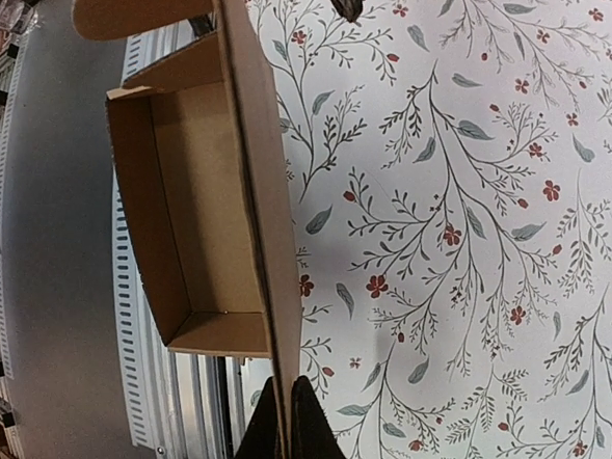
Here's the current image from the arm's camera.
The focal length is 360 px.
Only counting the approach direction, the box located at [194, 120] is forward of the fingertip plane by 16.9 centimeters.
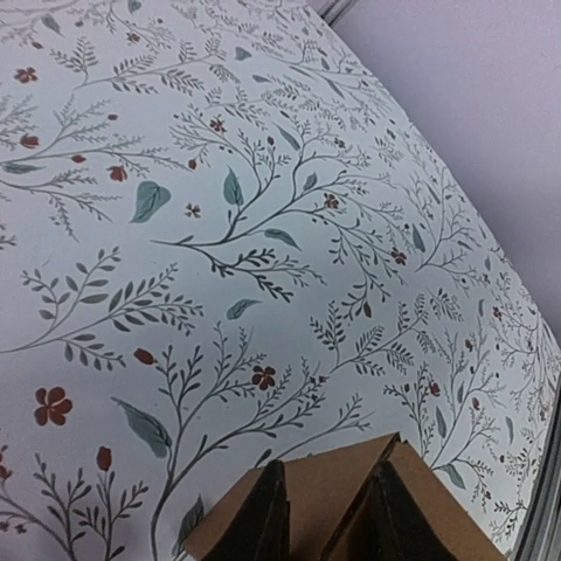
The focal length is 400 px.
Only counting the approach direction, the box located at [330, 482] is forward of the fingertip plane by 0.6 centimeters.
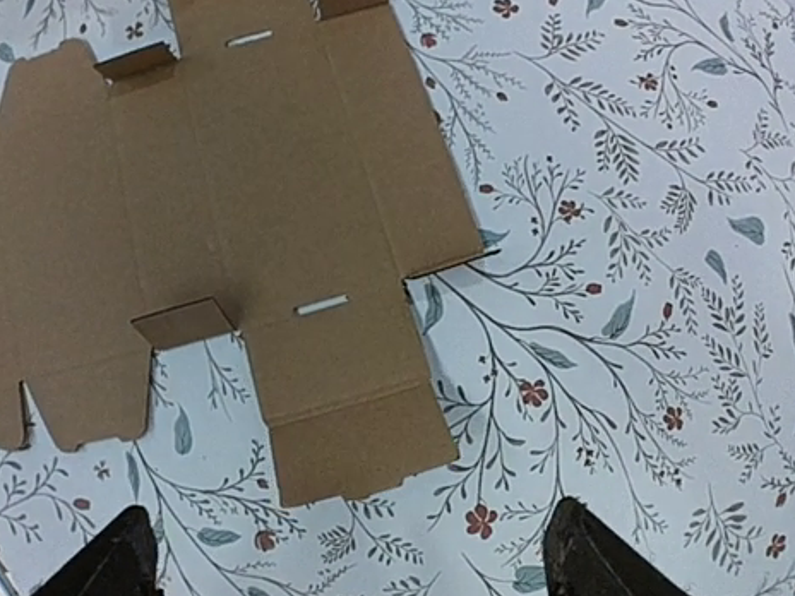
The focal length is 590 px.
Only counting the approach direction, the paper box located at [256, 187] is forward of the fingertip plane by 25.1 centimeters.
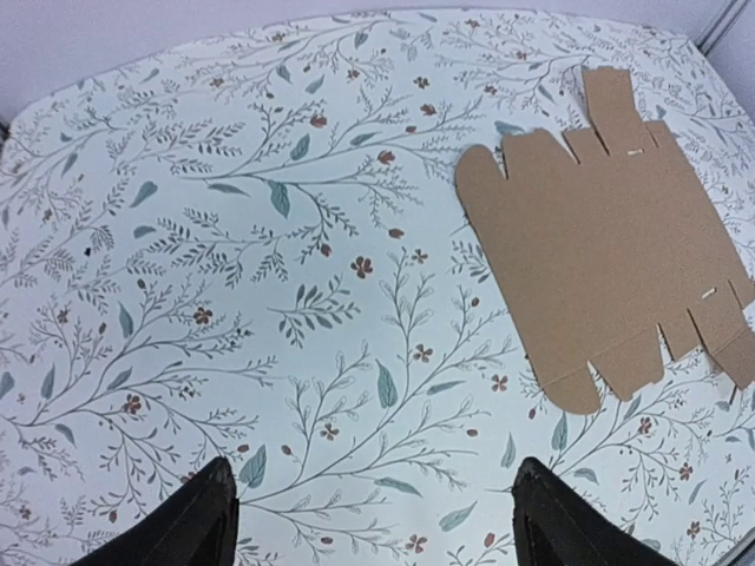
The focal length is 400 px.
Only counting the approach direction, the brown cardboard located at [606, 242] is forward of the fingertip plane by 25.2 centimeters.
